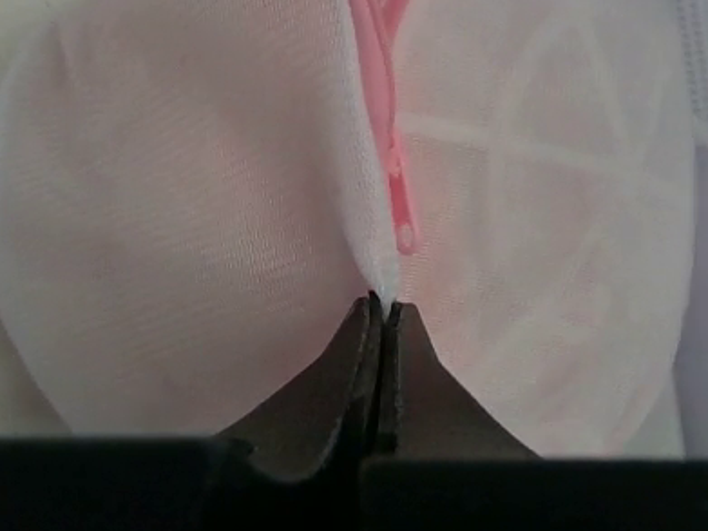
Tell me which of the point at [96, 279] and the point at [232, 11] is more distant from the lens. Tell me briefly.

It's the point at [96, 279].

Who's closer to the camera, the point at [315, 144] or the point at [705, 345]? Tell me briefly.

The point at [315, 144] is closest.

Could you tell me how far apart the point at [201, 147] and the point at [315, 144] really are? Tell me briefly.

Looks like 3.1 cm.

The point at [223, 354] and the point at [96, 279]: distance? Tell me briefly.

It's about 4.2 cm.

